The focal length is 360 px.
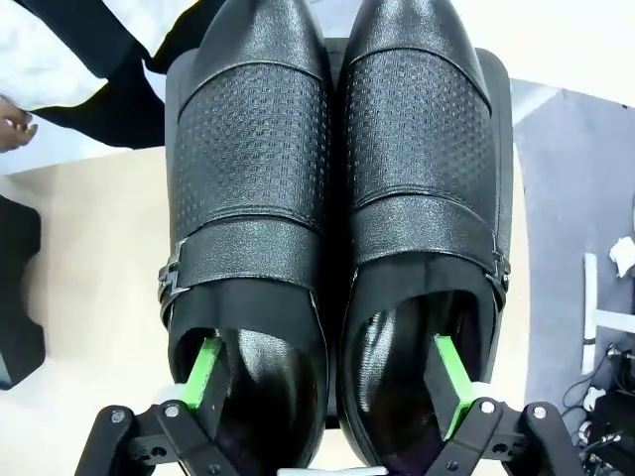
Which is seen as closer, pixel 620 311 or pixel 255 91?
pixel 255 91

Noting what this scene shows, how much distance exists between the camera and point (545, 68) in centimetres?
32.7

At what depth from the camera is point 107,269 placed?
11.72 inches

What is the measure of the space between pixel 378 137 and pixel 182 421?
11.8cm

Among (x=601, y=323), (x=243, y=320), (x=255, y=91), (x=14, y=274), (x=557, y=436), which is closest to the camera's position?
(x=557, y=436)

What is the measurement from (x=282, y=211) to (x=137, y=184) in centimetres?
24.3

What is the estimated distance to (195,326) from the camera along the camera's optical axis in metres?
0.110

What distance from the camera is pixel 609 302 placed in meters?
1.123

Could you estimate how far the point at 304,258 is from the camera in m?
0.119

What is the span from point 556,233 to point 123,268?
4.471 ft

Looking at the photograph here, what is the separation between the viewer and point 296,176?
127 millimetres

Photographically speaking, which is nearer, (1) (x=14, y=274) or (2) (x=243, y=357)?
(2) (x=243, y=357)

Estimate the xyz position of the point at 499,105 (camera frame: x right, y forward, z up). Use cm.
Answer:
(11.3, 19.4, 8.7)

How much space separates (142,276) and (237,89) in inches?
8.99

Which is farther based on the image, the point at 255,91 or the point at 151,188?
the point at 151,188

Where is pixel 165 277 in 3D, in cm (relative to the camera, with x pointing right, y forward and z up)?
(-5.7, 12.5, -1.2)

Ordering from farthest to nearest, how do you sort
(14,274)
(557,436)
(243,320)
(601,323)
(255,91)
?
(601,323), (14,274), (255,91), (243,320), (557,436)

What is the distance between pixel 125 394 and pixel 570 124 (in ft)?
5.346

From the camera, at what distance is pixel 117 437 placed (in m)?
0.074

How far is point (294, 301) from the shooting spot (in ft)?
0.374

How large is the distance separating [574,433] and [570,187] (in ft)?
3.395

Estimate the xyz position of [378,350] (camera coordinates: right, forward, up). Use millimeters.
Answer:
(21, 121, -37)

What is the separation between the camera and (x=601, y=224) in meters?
1.141
